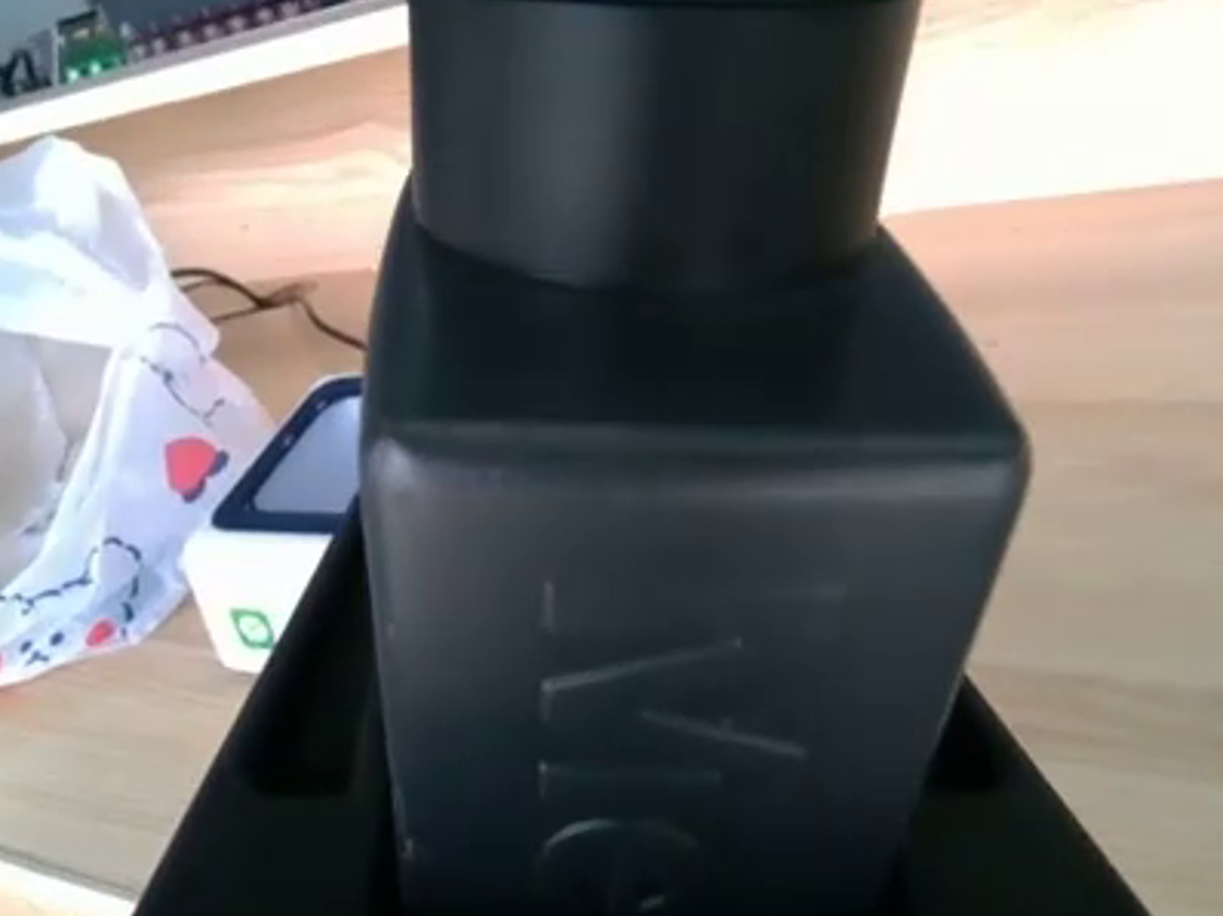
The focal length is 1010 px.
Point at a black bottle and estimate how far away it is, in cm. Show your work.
Pixel: (692, 438)
Endpoints: (364, 471), (1024, 471)
Apparent span = 1024 - 364 = 660 px
Real span ≈ 3.6 cm
Depth = focal length · real span / apparent span = 1010 · 3.6 / 660 = 5.5 cm
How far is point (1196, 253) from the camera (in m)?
0.43
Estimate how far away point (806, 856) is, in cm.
7.1
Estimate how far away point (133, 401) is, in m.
0.44
